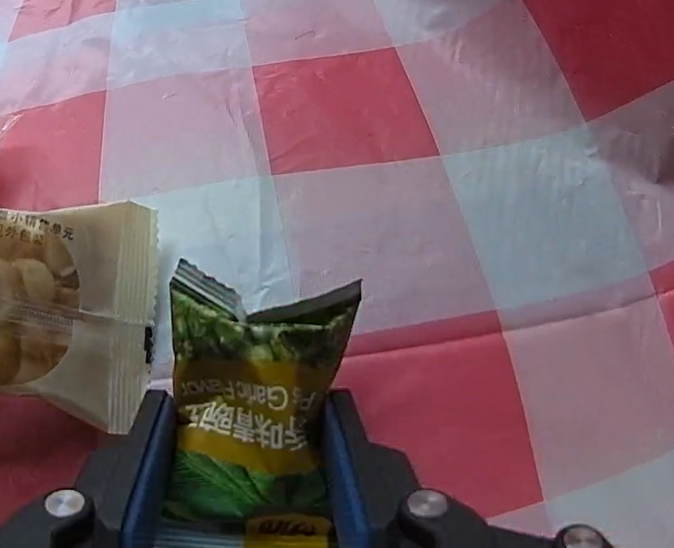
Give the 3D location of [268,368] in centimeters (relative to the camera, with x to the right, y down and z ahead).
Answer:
(-1.4, 1.9, 10.5)

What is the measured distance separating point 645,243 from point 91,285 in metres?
0.163

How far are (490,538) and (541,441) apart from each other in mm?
64

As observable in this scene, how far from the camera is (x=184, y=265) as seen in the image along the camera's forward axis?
0.389ft

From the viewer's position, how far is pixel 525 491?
122 mm

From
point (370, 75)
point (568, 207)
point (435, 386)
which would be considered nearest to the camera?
point (435, 386)

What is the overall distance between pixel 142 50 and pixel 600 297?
190 mm

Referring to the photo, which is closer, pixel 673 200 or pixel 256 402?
pixel 256 402

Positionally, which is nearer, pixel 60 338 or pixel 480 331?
pixel 60 338

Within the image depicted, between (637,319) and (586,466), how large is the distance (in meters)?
0.047

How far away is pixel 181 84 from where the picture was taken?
0.590 ft

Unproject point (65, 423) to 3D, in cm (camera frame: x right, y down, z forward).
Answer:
(-7.0, 4.0, 12.2)

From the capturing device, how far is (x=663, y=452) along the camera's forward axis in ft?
0.413

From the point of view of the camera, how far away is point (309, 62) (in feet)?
0.612

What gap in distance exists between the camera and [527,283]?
0.148m

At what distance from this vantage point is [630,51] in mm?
145

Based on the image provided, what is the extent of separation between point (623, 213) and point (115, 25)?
213 millimetres

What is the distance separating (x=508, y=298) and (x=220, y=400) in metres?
0.086

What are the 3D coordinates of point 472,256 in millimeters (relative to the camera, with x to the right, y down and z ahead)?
(40, -5, 152)

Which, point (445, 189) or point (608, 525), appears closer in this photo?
point (608, 525)

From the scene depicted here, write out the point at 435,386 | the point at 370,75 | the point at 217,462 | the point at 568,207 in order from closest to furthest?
the point at 217,462 < the point at 435,386 < the point at 568,207 < the point at 370,75

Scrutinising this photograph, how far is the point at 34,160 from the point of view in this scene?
6.34 inches

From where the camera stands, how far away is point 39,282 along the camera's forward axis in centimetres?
10.6
